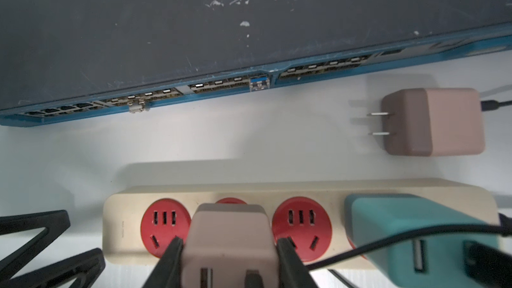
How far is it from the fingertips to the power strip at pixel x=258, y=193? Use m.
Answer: around 0.053m
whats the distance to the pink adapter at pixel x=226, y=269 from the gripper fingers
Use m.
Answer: around 0.012m
